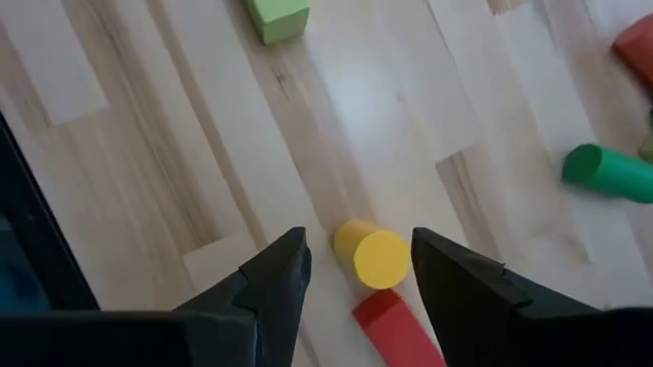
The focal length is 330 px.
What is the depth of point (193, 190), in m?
0.20
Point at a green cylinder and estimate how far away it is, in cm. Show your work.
Pixel: (602, 169)
Opposite edges: (605, 193), (617, 152)
Size in the image = √((617 - 605)² + (193 - 152)²) = 43 px
Actual size ≈ 2.9 cm
Distance from the camera = focal length × actual size / size in the image = 330 × 2.9 / 43 = 22.3 cm
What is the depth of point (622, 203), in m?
0.26
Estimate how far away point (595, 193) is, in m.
0.25
